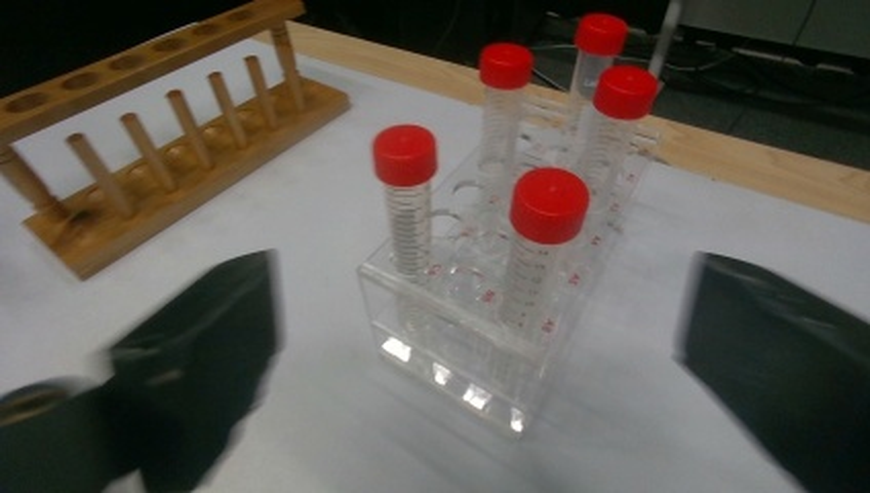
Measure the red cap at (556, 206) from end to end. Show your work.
True size ≈ 2.0 cm
Edges: (511, 206), (587, 206)
Apparent size = 587 - 511 = 76 px
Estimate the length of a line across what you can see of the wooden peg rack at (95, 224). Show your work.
True size ≈ 10.6 cm
Edges: (133, 50), (204, 200)
Apparent size = sqrt((204 - 133)^2 + (200 - 50)^2) = 166 px
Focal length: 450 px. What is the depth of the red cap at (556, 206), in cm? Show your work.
Distance from the camera = focal length * true size / apparent size = 450 * 2.0 / 76 = 11.8 cm
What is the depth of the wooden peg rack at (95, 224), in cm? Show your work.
Distance from the camera = focal length * true size / apparent size = 450 * 10.6 / 166 = 28.7 cm
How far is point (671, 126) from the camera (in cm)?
39.5
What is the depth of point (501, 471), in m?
0.19
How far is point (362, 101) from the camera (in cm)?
40.7
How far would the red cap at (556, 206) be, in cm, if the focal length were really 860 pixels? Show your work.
Distance from the camera = focal length * true size / apparent size = 860 * 2.0 / 76 = 22.6 cm
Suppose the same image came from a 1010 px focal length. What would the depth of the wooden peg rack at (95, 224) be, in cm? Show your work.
Distance from the camera = focal length * true size / apparent size = 1010 * 10.6 / 166 = 64.5 cm
